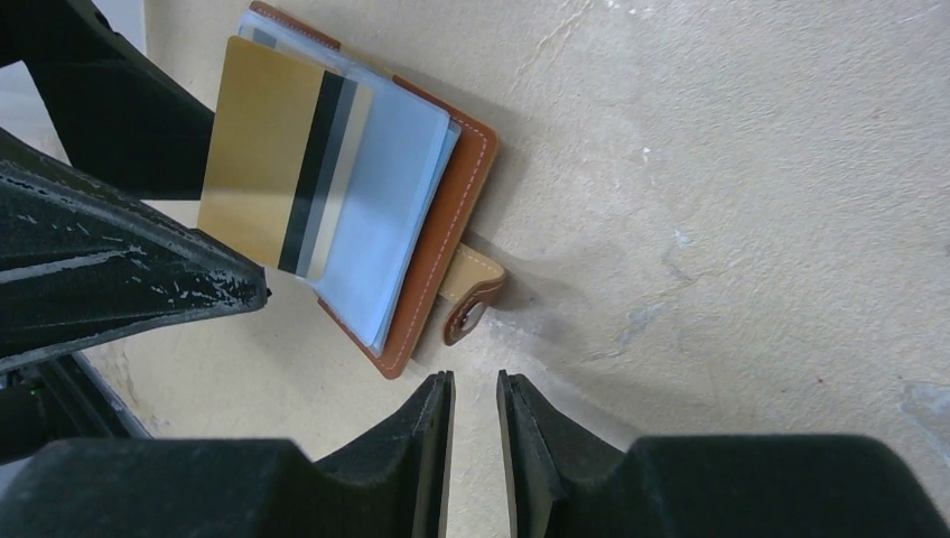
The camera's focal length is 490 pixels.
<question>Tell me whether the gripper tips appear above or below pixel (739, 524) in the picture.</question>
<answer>above</answer>
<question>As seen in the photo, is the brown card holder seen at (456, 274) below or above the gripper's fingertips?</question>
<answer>above</answer>
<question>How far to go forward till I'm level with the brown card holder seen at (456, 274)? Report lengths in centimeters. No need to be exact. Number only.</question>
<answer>4</answer>
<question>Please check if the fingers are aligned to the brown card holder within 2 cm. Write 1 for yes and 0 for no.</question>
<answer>1</answer>
